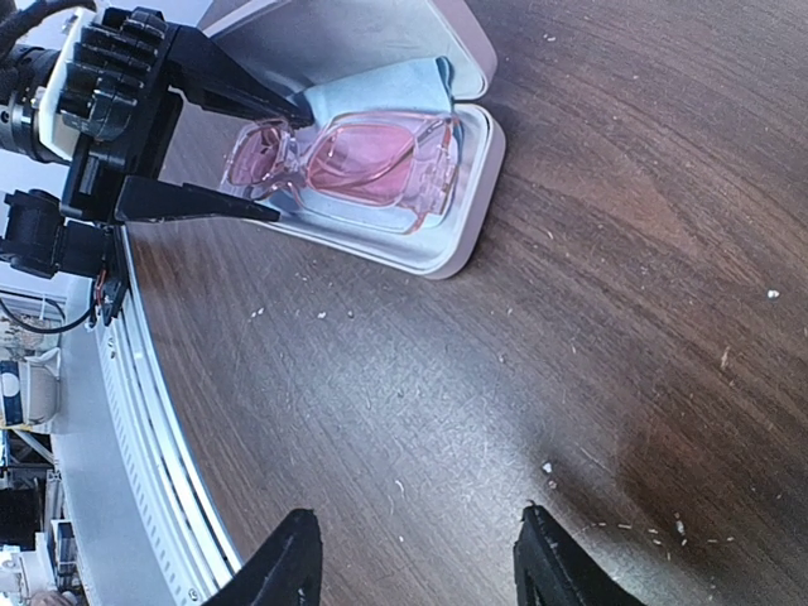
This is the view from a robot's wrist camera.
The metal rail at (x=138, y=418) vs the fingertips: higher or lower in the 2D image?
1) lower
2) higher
2
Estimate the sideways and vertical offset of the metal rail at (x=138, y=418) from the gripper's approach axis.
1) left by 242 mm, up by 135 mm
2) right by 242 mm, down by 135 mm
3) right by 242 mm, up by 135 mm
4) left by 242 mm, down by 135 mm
4
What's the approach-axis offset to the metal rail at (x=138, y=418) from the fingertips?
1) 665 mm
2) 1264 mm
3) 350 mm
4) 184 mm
4
